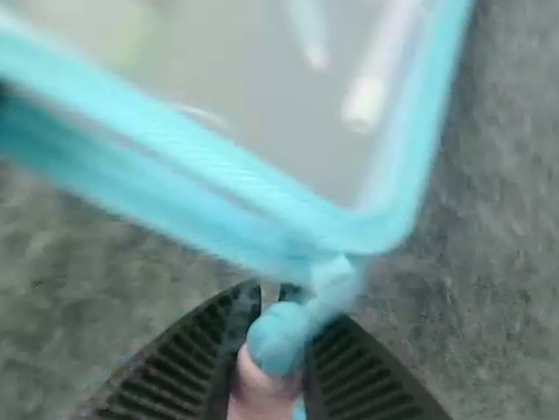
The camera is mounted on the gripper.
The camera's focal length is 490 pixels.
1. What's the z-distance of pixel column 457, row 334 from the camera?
About 216 millimeters
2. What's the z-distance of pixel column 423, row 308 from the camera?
About 216 millimeters
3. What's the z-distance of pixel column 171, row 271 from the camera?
About 213 millimeters
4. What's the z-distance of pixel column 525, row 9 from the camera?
About 233 millimeters
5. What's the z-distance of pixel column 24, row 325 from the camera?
About 208 millimeters
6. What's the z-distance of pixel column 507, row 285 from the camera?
About 220 millimeters
